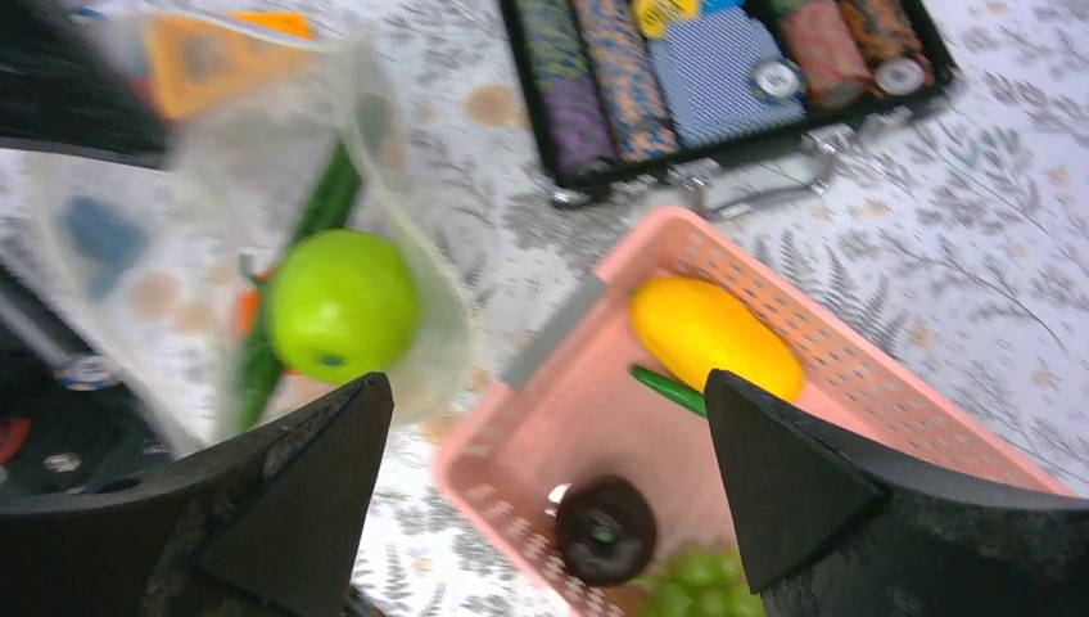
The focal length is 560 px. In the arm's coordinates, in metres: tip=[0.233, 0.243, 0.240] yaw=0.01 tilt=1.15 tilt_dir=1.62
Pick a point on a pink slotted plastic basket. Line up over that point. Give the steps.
Pink slotted plastic basket: pixel (565, 424)
Spot straight below the gripper: (582, 435)
Gap right in the picture ≈ -0.011 m
Gap up in the picture ≈ 0.007 m
Picture right, in the arm's axes = (cos(yaw), sin(yaw)) = (cos(0.01), sin(0.01)) = (1.000, 0.010)
Picture up, in the arm's axes = (-sin(yaw), cos(yaw)) = (-0.010, 1.000)
Move = gap right · picture right + gap up · picture up = -0.011 · (1.000, 0.010) + 0.007 · (-0.010, 1.000) = (-0.011, 0.007) m
New position = tip + move = (0.233, 0.243) + (-0.011, 0.007) = (0.222, 0.250) m
Length of the move = √((-0.011)² + 0.007²) = 0.013 m
Lined up to begin with (within 0.02 m)? 0.013 < 0.02, so yes
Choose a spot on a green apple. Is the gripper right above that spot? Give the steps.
Green apple: pixel (342, 286)
Spot straight below the gripper: (582, 435)
Gap right in the picture ≈ -0.108 m
Gap up in the picture ≈ 0.064 m
Picture right, in the arm's axes = (cos(yaw), sin(yaw)) = (cos(0.01), sin(0.01)) = (1.000, 0.010)
Picture up, in the arm's axes = (-sin(yaw), cos(yaw)) = (-0.010, 1.000)
Move = gap right · picture right + gap up · picture up = -0.108 · (1.000, 0.010) + 0.064 · (-0.010, 1.000) = (-0.109, 0.063) m
New position = tip + move = (0.233, 0.243) + (-0.109, 0.063) = (0.124, 0.306) m
Length of the move = √((-0.109)² + 0.063²) = 0.126 m
Lined up (within 0.02 m)? 0.126 ≥ 0.02, so no
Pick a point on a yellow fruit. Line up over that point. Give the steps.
Yellow fruit: pixel (701, 330)
Spot straight below the gripper: (582, 435)
Gap right in the picture ≈ 0.074 m
Gap up in the picture ≈ 0.055 m
Picture right, in the arm's axes = (cos(yaw), sin(yaw)) = (cos(0.01), sin(0.01)) = (1.000, 0.010)
Picture up, in the arm's axes = (-sin(yaw), cos(yaw)) = (-0.010, 1.000)
Move = gap right · picture right + gap up · picture up = 0.074 · (1.000, 0.010) + 0.055 · (-0.010, 1.000) = (0.073, 0.056) m
New position = tip + move = (0.233, 0.243) + (0.073, 0.056) = (0.306, 0.299) m
Length of the move = √(0.073² + 0.056²) = 0.092 m
Lined up to begin with (within 0.02 m)? 0.092 ≥ 0.02, so no
